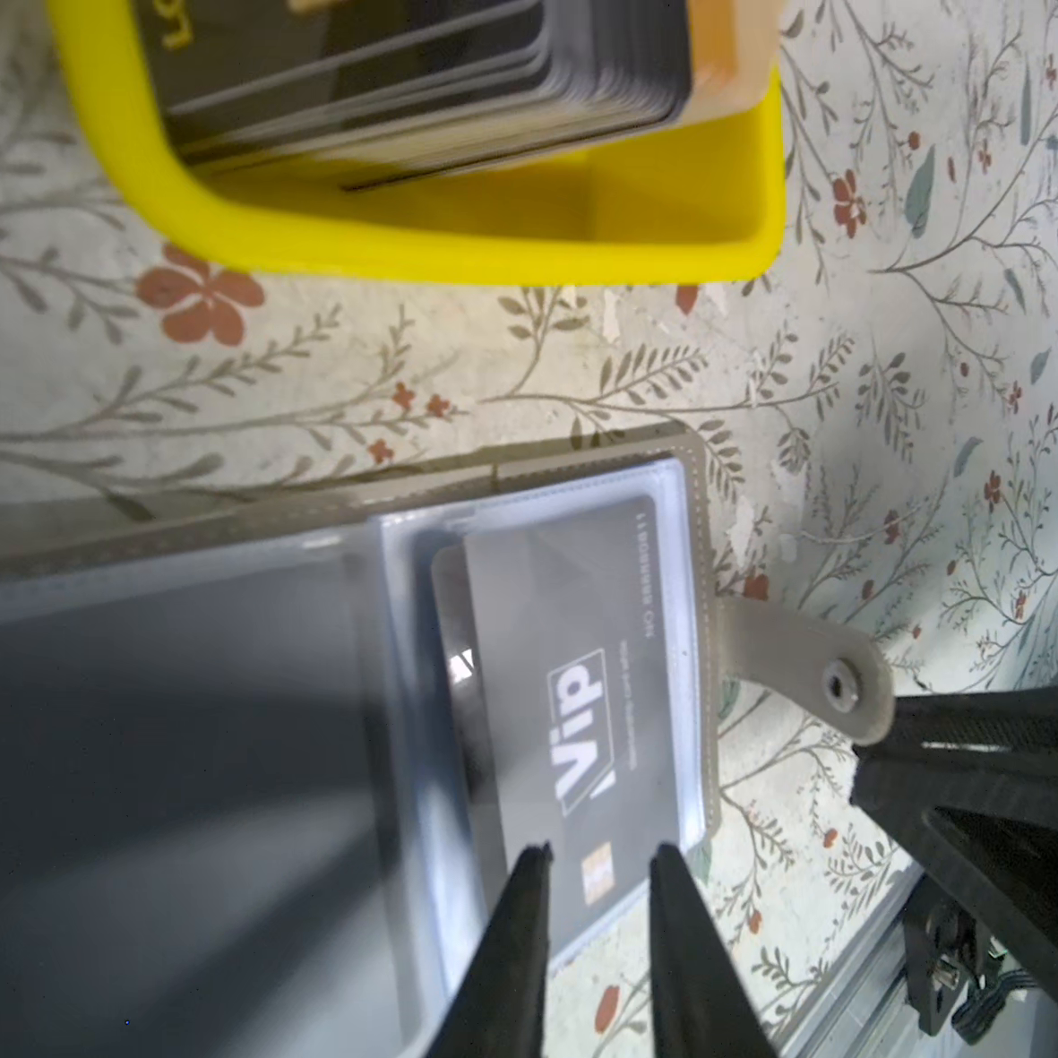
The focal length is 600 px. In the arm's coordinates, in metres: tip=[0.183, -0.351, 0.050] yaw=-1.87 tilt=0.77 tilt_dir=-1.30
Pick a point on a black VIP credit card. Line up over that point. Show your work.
Black VIP credit card: at (570, 669)
Spot straight below the gripper: (503, 817)
Offset right in the image ≈ 0.016 m
Offset up in the image ≈ 0.024 m
Image right, in the arm's axes = (cos(yaw), sin(yaw)) = (cos(-1.87), sin(-1.87)) = (-0.295, -0.956)
Image up, in the arm's axes = (-sin(yaw), cos(yaw)) = (0.956, -0.295)
Move = offset right × image right + offset up × image up = 0.016 × (-0.295, -0.956) + 0.024 × (0.956, -0.295) = (0.018, -0.022) m
New position = tip + move = (0.183, -0.351) + (0.018, -0.022) = (0.201, -0.373) m
Distance to move = √(0.018² + (-0.022)²) = 0.028 m
Already lined up (within 0.02 m)? 0.028 ≥ 0.02, so no
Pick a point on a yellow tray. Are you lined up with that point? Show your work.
Yellow tray: at (665, 207)
Spot straight below the gripper: (503, 817)
Offset right in the image ≈ 0.026 m
Offset up in the image ≈ 0.106 m
Image right, in the arm's axes = (cos(yaw), sin(yaw)) = (cos(-1.87), sin(-1.87)) = (-0.295, -0.956)
Image up, in the arm's axes = (-sin(yaw), cos(yaw)) = (0.956, -0.295)
Move = offset right × image right + offset up × image up = 0.026 × (-0.295, -0.956) + 0.106 × (0.956, -0.295) = (0.094, -0.056) m
New position = tip + move = (0.183, -0.351) + (0.094, -0.056) = (0.277, -0.407) m
Distance to move = √(0.094² + (-0.056)²) = 0.109 m
Lined up (within 0.02 m)? 0.109 ≥ 0.02, so no
